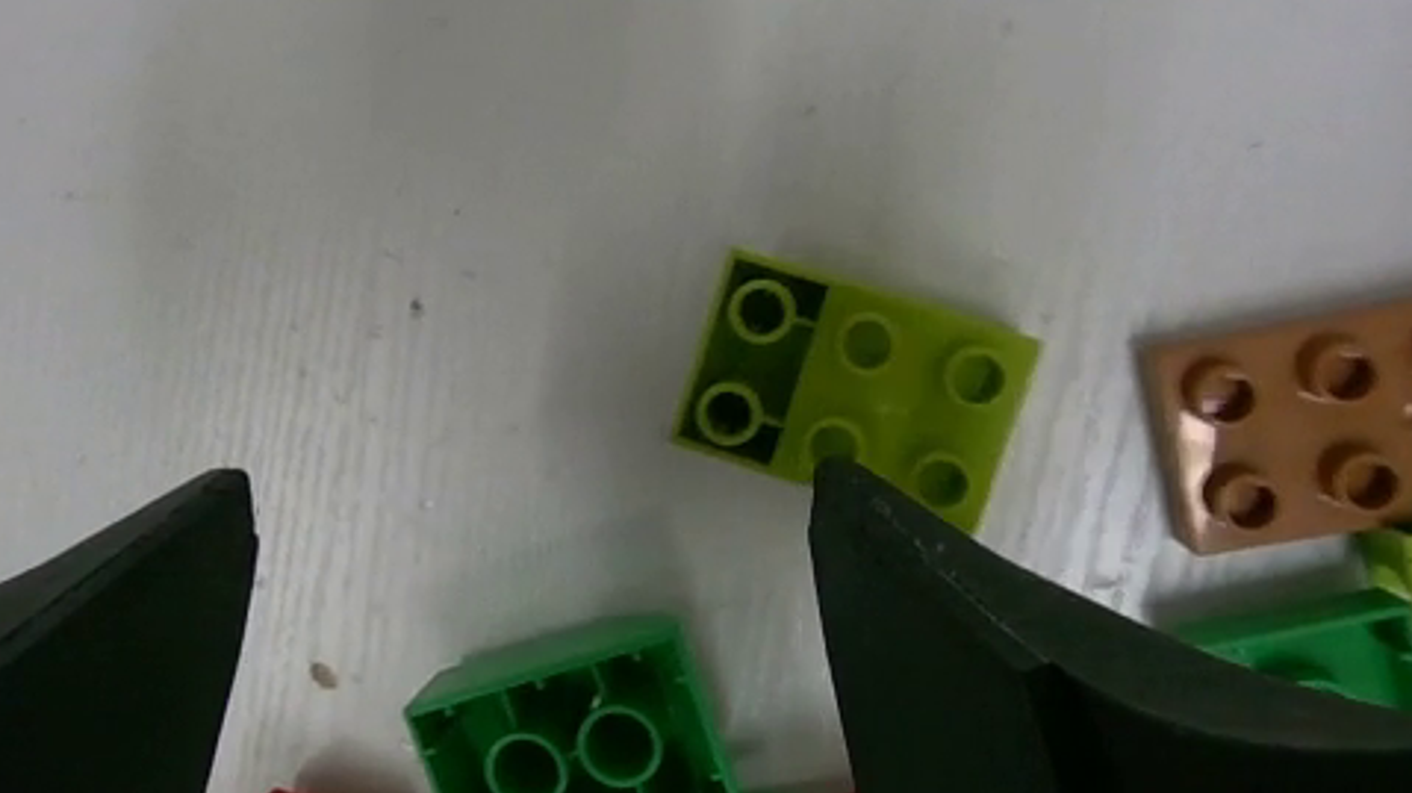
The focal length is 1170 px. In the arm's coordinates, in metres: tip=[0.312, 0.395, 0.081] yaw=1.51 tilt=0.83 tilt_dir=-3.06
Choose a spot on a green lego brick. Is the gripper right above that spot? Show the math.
Green lego brick: pixel (570, 747)
Where the gripper would land: (592, 437)
Gap right in the picture ≈ -0.002 m
Gap up in the picture ≈ -0.047 m
Picture right, in the arm's axes = (cos(yaw), sin(yaw)) = (cos(1.51), sin(1.51)) = (0.061, 0.998)
Picture up, in the arm's axes = (-sin(yaw), cos(yaw)) = (-0.998, 0.061)
Move = gap right * picture right + gap up * picture up = -0.002 * (0.061, 0.998) + (-0.047) * (-0.998, 0.061) = (0.047, -0.005) m
Target = tip + move = (0.312, 0.395) + (0.047, -0.005) = (0.359, 0.390) m
Distance to move = sqrt(0.047^2 + (-0.005)^2) = 0.047 m
Lined up (within 0.02 m)? 0.047 >= 0.02, so no
